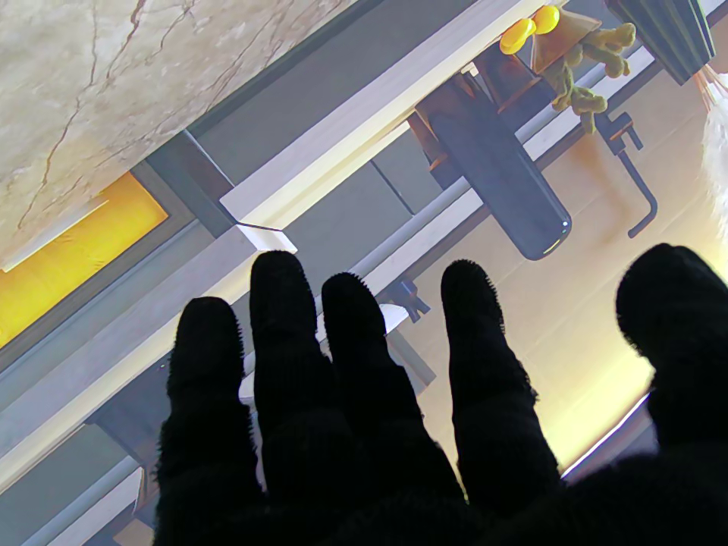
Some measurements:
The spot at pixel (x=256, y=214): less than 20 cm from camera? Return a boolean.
False
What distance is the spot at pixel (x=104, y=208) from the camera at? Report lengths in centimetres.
Approximately 47.5 cm
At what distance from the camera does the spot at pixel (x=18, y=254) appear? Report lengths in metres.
Approximately 0.460 m
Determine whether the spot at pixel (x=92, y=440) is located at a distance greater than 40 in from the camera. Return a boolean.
False
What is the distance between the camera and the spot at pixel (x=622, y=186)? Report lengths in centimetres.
Approximately 51.6 cm
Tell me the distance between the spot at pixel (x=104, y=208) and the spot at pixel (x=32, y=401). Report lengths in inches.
Approximately 8.6 in
